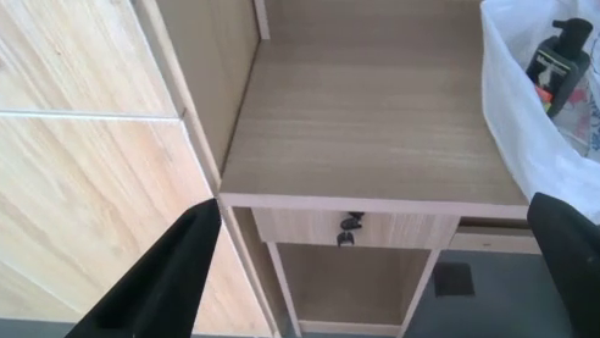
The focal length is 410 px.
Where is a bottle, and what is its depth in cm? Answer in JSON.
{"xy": [559, 66], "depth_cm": 50.4}
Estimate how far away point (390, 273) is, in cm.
109.0
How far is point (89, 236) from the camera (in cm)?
64.1
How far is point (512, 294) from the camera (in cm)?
119.3
